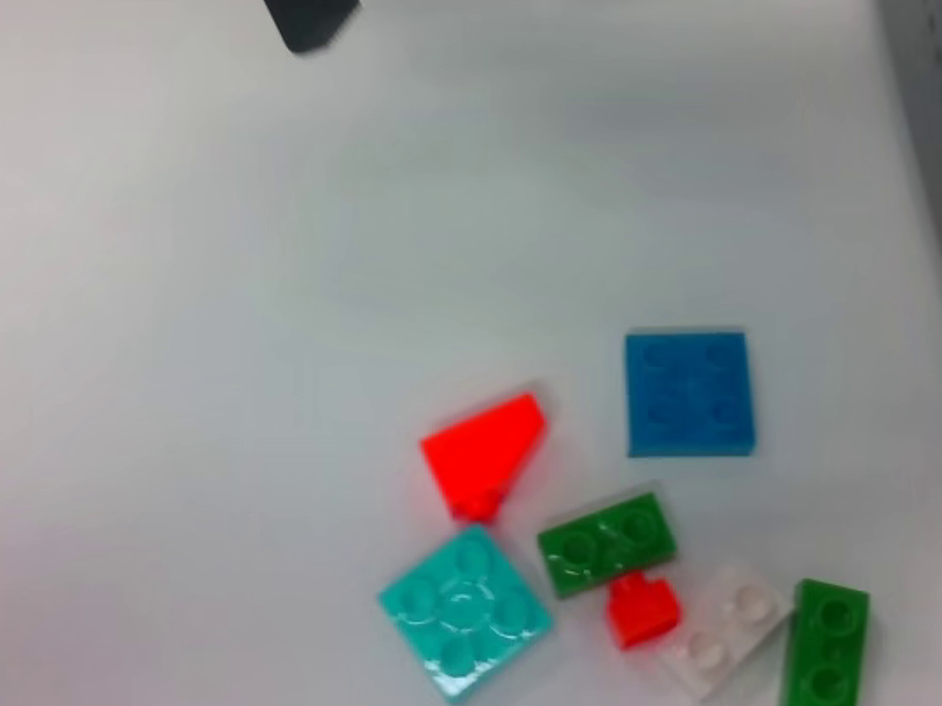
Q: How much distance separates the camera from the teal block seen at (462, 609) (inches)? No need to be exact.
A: 10 in.
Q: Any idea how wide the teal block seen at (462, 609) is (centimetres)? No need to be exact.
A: It's about 3 cm across.
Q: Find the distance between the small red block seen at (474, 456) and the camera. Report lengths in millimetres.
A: Roughly 258 mm.
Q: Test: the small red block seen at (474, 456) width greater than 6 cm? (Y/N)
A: N
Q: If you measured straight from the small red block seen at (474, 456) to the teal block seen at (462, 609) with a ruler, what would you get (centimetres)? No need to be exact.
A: 4 cm or so.
